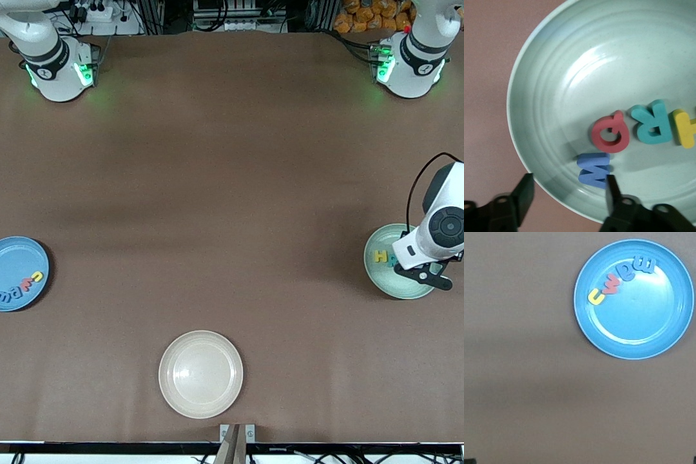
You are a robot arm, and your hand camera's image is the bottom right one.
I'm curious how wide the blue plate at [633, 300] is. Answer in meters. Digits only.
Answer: 0.198
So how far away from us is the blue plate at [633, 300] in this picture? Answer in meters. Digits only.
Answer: 0.619
